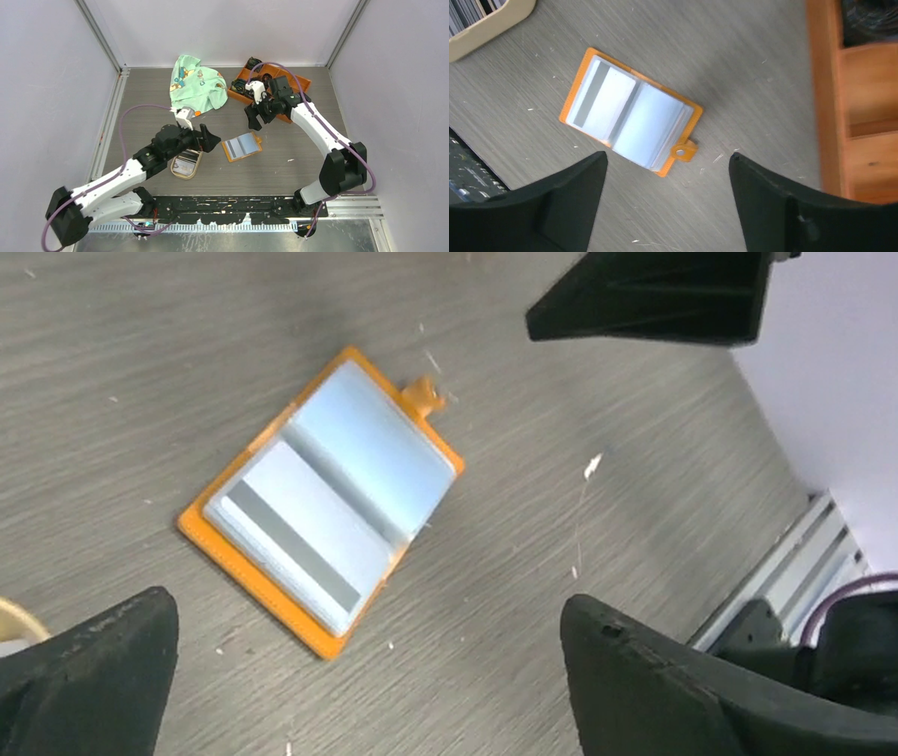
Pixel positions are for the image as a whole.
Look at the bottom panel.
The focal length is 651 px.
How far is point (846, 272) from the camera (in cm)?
57.2
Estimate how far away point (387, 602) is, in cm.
36.1
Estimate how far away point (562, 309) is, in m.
0.243
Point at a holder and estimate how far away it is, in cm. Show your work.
Position in the image: (327, 502)
Edges: (268, 425), (408, 550)
Size in pixels = √((408 − 268)² + (550 − 425)²) = 188 px
Physical size ≈ 10.3 cm
Depth = focal length × physical size ÷ size in pixels = 651 × 10.3 ÷ 188 = 35.7 cm
